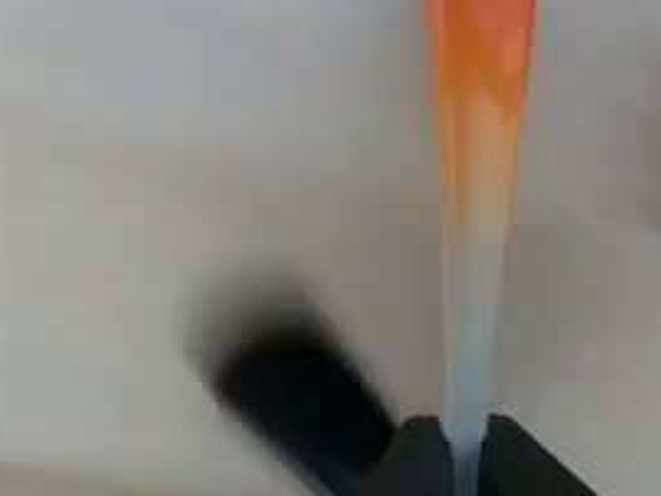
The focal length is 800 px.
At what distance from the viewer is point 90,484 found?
0.122m

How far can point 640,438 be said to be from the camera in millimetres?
118

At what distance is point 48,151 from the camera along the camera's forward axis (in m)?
0.115

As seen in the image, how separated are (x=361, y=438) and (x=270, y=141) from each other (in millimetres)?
46

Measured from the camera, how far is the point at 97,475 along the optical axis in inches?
4.78

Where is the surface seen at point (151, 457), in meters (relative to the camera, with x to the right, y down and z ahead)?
(-0.027, 0.032, 0.121)

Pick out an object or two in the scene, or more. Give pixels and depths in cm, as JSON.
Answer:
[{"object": "thin orange-handled spoon", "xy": [477, 92], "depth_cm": 11.1}]

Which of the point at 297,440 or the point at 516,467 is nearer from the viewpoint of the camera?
the point at 516,467

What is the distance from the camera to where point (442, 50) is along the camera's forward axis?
0.362 ft

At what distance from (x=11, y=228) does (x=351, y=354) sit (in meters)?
0.052

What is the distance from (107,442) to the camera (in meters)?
0.121

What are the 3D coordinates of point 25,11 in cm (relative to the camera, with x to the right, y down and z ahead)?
(-4.1, -3.2, 11.3)

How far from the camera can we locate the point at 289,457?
120 millimetres

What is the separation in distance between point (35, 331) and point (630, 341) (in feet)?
0.288

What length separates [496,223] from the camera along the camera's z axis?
11.4cm

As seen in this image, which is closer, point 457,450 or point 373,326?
point 457,450

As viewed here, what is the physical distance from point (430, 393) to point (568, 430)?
22 mm
